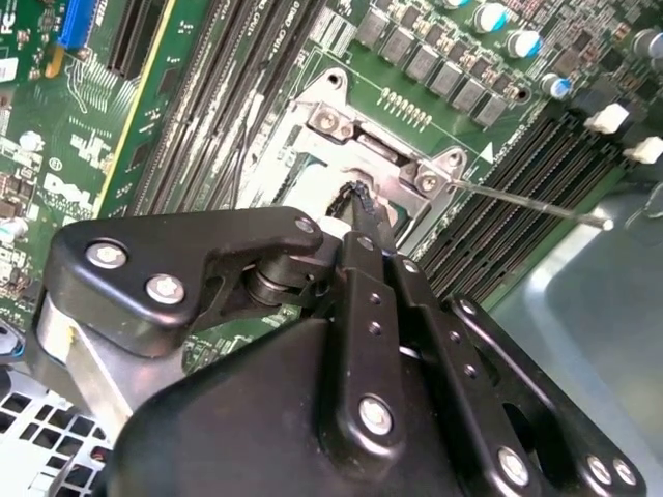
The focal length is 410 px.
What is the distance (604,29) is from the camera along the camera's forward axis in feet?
0.458

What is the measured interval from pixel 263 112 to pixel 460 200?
8.8 cm

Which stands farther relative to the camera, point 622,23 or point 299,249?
point 622,23

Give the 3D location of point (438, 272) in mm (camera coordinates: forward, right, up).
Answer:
(187, 49, -13)

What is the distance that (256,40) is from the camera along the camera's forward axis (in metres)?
0.143

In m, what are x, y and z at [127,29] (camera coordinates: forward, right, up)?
(0.136, -0.068, 0.072)

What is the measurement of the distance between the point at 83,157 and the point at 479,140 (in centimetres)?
16.1

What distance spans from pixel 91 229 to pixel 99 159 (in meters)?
0.111

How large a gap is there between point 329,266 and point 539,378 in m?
0.062

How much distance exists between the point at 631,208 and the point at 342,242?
0.123 meters

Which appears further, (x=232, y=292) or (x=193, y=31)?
(x=193, y=31)

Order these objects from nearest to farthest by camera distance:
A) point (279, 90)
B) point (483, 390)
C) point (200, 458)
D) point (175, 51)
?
point (200, 458), point (483, 390), point (175, 51), point (279, 90)

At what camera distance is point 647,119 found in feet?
0.505

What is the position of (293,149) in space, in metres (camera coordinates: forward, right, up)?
(0.161, -0.014, 0.038)

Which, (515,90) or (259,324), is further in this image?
(259,324)

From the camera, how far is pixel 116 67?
0.142m

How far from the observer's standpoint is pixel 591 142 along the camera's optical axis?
0.475 feet

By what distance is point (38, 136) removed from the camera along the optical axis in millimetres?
164

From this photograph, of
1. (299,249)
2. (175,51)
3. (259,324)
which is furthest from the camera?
(259,324)

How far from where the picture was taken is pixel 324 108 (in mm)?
151

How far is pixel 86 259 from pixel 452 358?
7.3 centimetres

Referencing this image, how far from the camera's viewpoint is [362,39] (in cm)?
13.9

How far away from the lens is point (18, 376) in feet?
0.834
